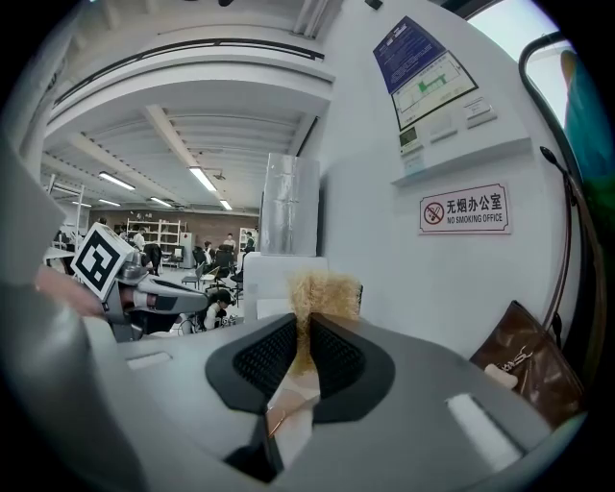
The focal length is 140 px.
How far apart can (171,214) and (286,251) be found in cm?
489.8

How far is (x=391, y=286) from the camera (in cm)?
45.8

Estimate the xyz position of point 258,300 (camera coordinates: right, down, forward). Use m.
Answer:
(-0.251, 0.315, 0.714)

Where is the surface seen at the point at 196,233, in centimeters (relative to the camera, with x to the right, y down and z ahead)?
(-321.6, -23.6, 367.1)

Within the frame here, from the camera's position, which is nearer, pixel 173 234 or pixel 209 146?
pixel 209 146

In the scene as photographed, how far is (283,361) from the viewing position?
0.08m

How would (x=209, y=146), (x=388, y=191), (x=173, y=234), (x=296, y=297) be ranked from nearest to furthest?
(x=296, y=297) → (x=388, y=191) → (x=209, y=146) → (x=173, y=234)

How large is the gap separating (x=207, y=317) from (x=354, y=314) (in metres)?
1.94

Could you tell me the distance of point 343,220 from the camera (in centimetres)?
78.6

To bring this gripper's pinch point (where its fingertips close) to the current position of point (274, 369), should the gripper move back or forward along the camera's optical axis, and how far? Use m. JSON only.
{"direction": "back", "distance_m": 0.035}

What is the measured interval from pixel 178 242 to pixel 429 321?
550.9 centimetres

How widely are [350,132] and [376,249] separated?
2.387ft

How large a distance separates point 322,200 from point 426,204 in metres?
0.77

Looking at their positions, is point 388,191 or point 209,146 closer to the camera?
point 388,191

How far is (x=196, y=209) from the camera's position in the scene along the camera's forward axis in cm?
367.4

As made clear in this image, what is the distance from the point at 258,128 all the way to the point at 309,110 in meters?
0.93

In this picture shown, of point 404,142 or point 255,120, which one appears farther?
point 255,120

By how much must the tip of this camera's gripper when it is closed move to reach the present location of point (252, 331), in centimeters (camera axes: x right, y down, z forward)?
(-2.4, -0.1, -3.4)

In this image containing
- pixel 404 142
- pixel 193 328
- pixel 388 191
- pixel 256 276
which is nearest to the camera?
pixel 404 142

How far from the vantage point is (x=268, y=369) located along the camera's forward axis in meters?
0.07

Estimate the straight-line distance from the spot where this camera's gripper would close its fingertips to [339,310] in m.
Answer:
0.04

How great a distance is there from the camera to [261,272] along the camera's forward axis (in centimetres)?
77.7

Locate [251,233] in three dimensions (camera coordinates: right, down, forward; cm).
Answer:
(-149.8, -22.2, 384.8)

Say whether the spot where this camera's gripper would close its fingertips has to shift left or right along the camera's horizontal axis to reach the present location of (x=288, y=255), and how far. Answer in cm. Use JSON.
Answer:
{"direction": "left", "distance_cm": 9.5}

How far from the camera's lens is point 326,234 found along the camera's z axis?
37.88 inches

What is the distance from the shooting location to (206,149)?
77.37 inches

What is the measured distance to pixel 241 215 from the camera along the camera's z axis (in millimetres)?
4024
